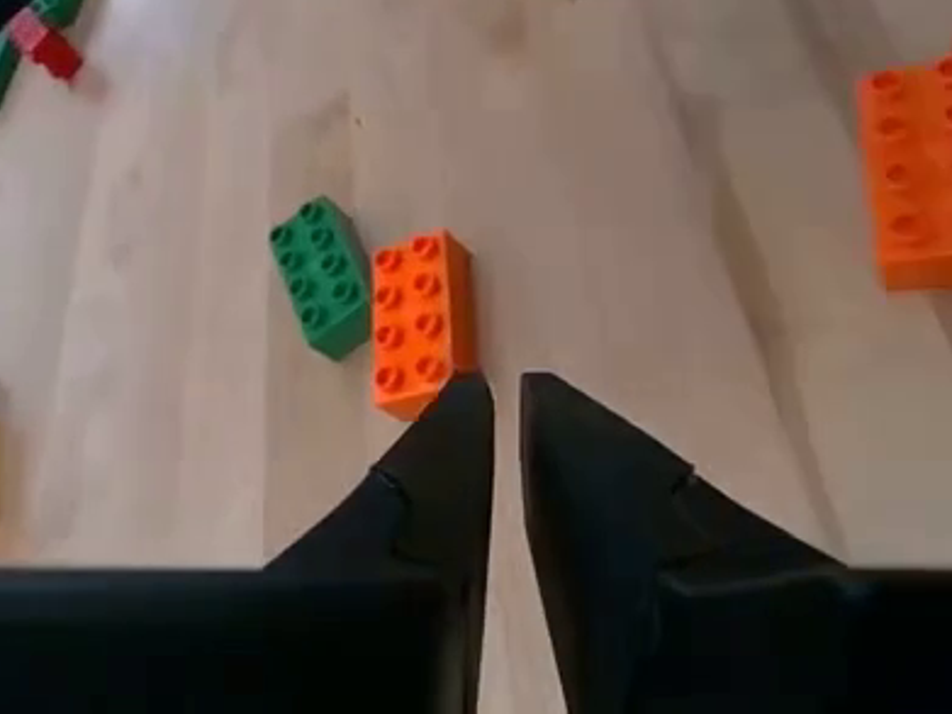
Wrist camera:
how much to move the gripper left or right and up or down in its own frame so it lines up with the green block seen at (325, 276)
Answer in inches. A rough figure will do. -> left 2in; down 2in
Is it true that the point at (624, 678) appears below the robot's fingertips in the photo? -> yes
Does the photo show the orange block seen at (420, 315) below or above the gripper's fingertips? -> above
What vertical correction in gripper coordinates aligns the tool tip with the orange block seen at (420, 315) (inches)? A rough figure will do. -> down 2in
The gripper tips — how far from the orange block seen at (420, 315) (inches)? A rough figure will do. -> 7in
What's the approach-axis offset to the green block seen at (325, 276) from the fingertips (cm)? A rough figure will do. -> 20cm
